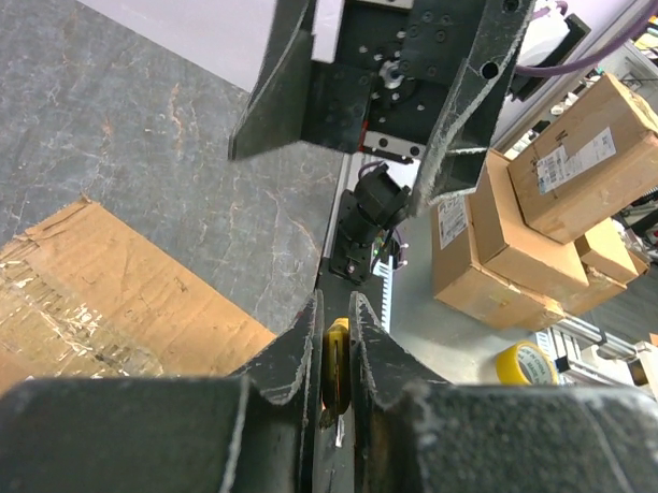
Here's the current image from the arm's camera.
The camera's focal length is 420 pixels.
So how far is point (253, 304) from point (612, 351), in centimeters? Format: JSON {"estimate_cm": 77.3}
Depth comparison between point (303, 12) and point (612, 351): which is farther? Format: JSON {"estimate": "point (612, 351)"}
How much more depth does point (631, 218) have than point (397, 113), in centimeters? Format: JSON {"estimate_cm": 265.5}
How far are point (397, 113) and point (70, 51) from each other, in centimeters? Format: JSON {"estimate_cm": 67.1}
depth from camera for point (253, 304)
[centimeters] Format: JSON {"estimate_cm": 57.2}
